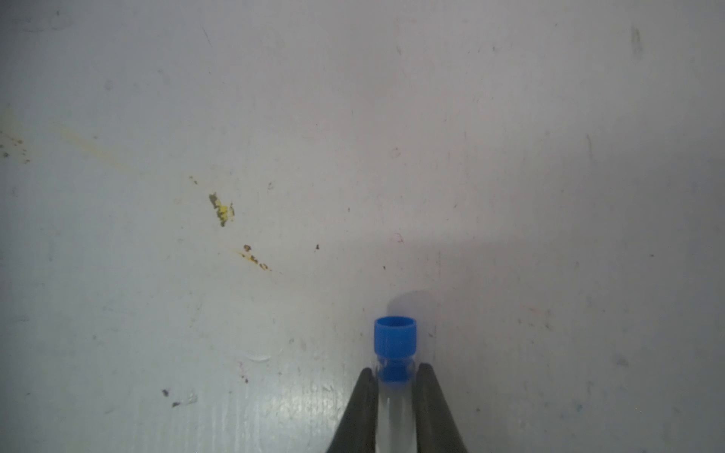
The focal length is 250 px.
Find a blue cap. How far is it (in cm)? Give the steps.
Pixel: (396, 331)
Edges: (374, 337), (416, 337)
Apparent size = 416 - 374 = 42 px
Physical size ≈ 1.4 cm
Distance from the camera = focal length · physical size / apparent size = 250 · 1.4 / 42 = 8.3 cm
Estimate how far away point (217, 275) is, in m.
0.106
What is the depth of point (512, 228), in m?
0.094
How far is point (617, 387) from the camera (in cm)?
8.5
